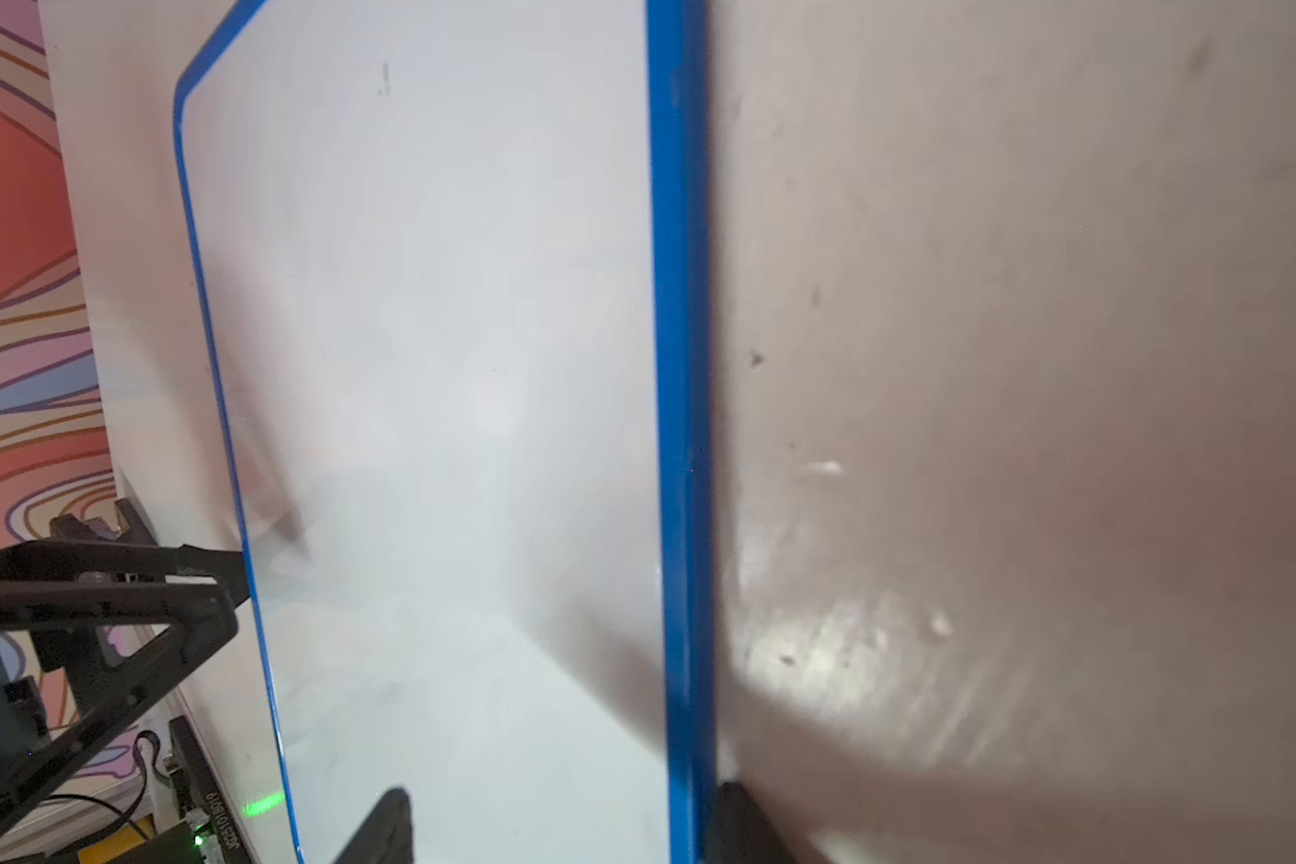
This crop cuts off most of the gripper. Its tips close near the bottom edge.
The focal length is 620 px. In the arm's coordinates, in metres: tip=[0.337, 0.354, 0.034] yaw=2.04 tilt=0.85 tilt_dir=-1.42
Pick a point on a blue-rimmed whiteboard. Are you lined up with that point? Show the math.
Blue-rimmed whiteboard: at (414, 113)
Where the gripper would land if lowered straight down: (665, 752)
Offset right in the picture ≈ -0.060 m
Offset up in the picture ≈ 0.107 m
Picture right, in the arm's axes = (cos(yaw), sin(yaw)) = (cos(2.04), sin(2.04)) = (-0.452, 0.892)
Picture up, in the arm's axes = (-sin(yaw), cos(yaw)) = (-0.892, -0.452)
Move = offset right * picture right + offset up * picture up = -0.060 * (-0.452, 0.892) + 0.107 * (-0.892, -0.452) = (-0.068, -0.102) m
New position = tip + move = (0.337, 0.354) + (-0.068, -0.102) = (0.269, 0.252) m
Distance to move = sqrt((-0.068)^2 + (-0.102)^2) = 0.123 m
Lined up (within 0.02 m)? 0.123 >= 0.02, so no
